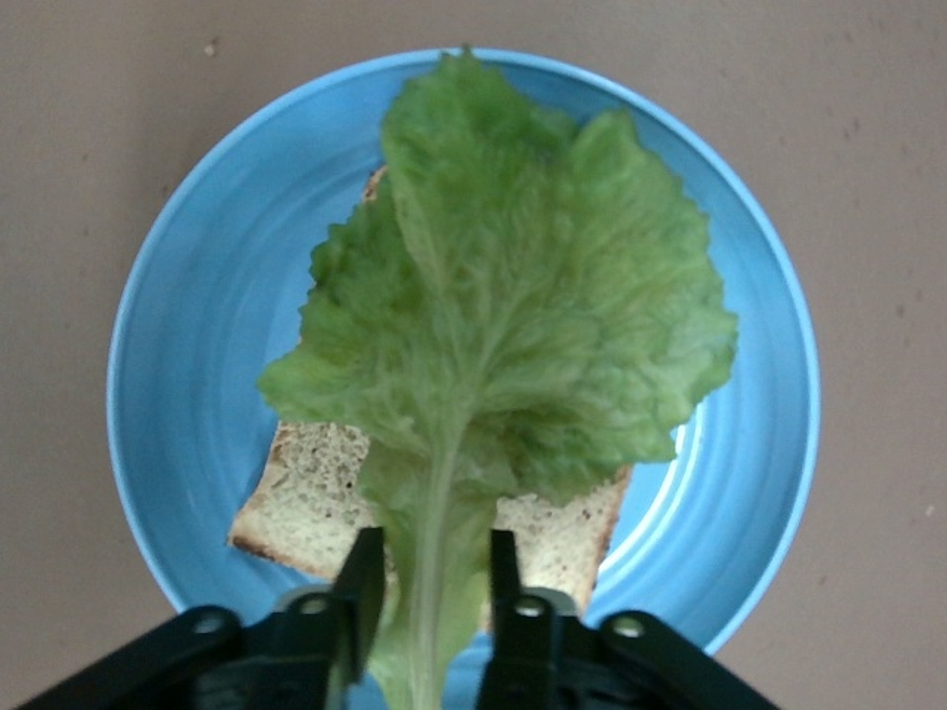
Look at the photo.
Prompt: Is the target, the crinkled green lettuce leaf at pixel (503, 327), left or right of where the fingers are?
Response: right

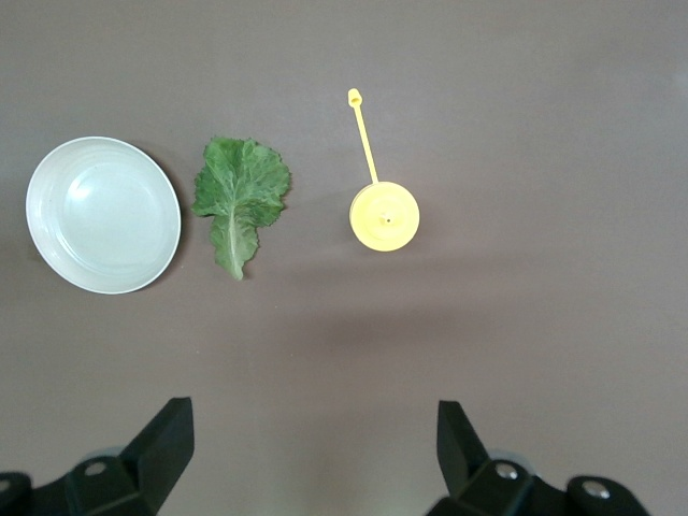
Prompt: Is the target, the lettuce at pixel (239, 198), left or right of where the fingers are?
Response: left

